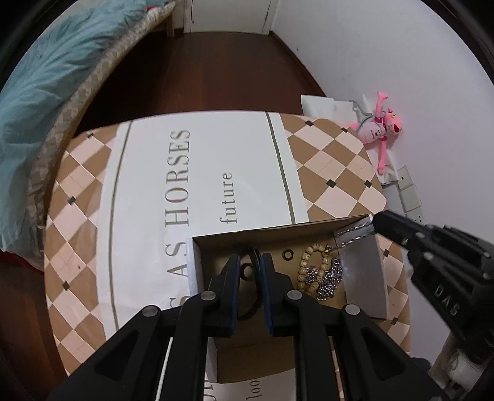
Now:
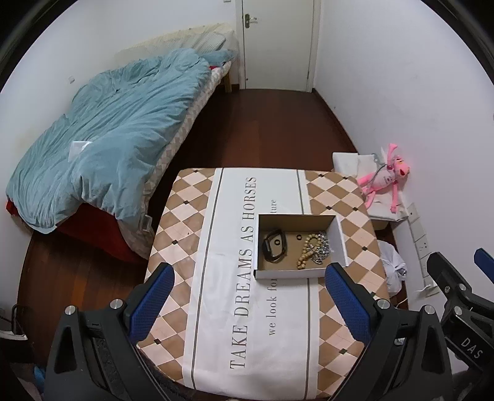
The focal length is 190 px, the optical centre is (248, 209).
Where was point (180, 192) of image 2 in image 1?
[64, 182]
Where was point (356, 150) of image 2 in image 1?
[326, 96]
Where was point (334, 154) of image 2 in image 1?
[303, 98]
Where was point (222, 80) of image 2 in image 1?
[163, 24]
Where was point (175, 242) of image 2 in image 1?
[66, 286]
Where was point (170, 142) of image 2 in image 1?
[70, 98]
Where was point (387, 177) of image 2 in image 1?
[376, 131]
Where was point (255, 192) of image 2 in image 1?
[187, 160]
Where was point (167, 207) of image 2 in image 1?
[49, 216]
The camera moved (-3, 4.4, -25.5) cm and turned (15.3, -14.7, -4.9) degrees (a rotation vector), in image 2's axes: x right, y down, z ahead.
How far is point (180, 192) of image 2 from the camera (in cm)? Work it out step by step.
Match in image 1: (64, 182)
Lens distortion: too large to triangulate
Depth by eye ~ 51.2 cm
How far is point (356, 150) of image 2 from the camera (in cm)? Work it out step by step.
Match in image 1: (326, 96)
Lens distortion: too large to triangulate
Depth by eye ~ 121.0 cm
